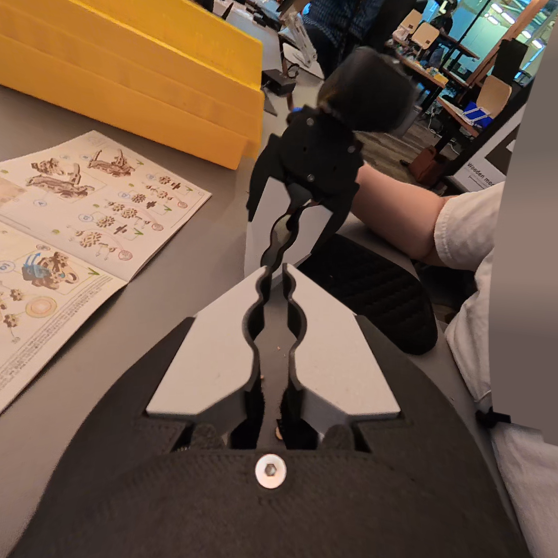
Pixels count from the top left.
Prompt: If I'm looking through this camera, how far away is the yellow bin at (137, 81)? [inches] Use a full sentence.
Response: From the lens, the yellow bin at (137, 81) is about 10.9 inches away.

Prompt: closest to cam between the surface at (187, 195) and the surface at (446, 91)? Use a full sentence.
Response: Depth-wise, of the surface at (187, 195) and the surface at (446, 91), the nearer is the surface at (187, 195).

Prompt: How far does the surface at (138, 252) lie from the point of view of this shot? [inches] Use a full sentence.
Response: The range from the camera to the surface at (138, 252) is 8.7 inches.

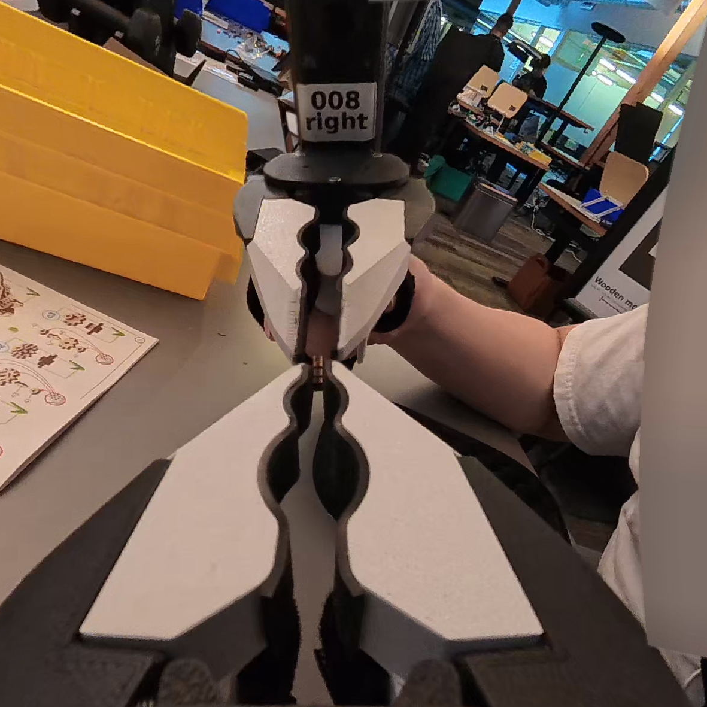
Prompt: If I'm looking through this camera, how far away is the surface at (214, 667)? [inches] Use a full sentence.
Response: From the lens, the surface at (214, 667) is about 2.5 inches away.

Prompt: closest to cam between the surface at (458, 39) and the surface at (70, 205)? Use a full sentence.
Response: Depth-wise, of the surface at (458, 39) and the surface at (70, 205), the nearer is the surface at (70, 205).

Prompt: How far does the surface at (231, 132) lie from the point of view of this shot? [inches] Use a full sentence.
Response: The range from the camera to the surface at (231, 132) is 19.7 inches.

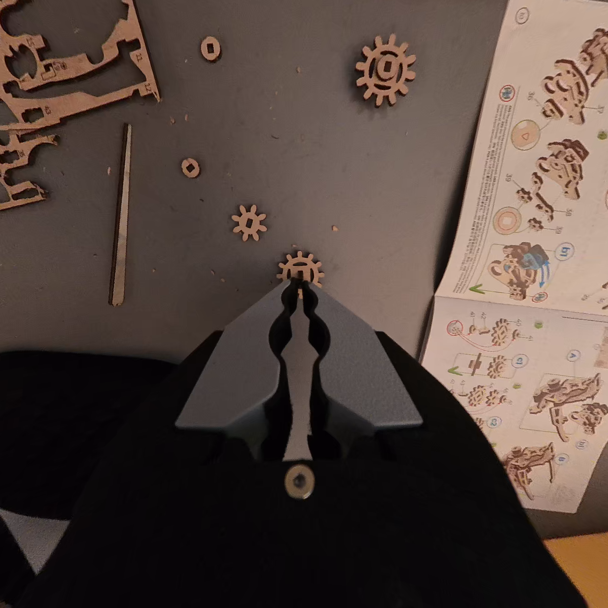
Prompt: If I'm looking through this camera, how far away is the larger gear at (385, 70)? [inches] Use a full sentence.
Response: From the lens, the larger gear at (385, 70) is about 5.0 inches away.

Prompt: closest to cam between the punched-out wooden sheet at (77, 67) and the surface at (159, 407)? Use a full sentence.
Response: Depth-wise, of the punched-out wooden sheet at (77, 67) and the surface at (159, 407), the nearer is the surface at (159, 407).

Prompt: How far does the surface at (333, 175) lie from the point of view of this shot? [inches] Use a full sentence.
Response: The range from the camera to the surface at (333, 175) is 5.8 inches.

